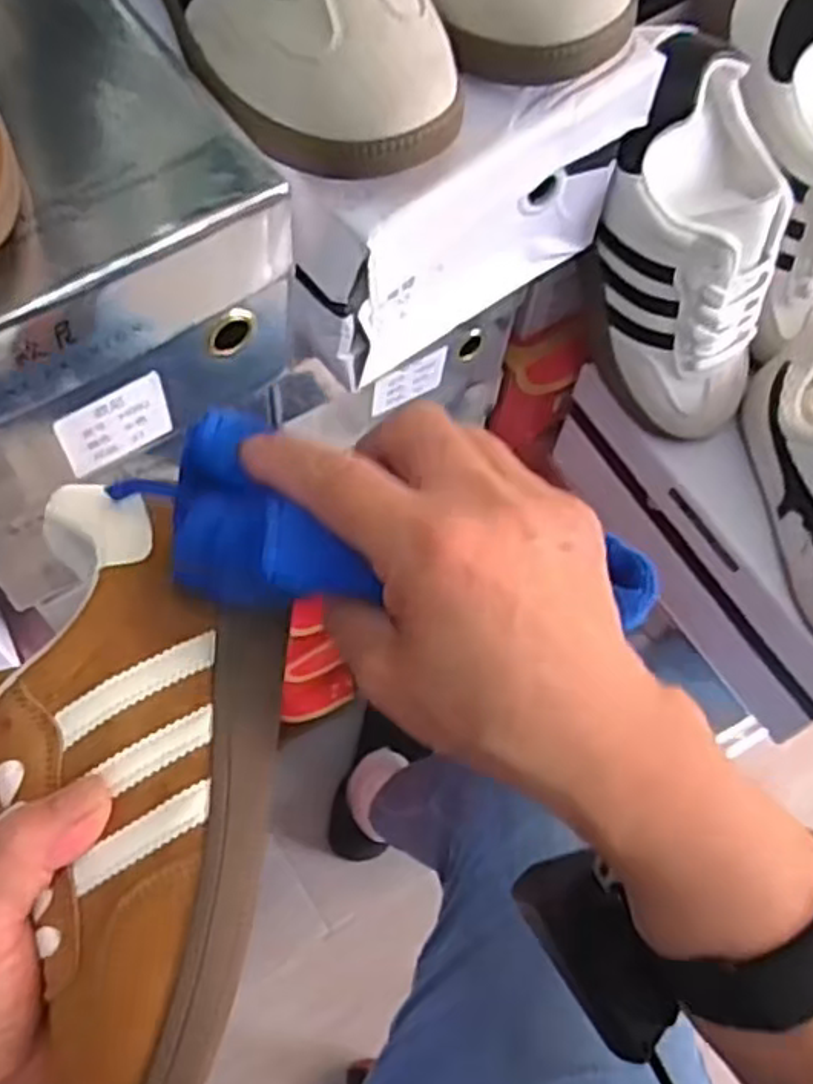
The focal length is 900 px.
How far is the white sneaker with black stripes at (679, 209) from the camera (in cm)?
50.3
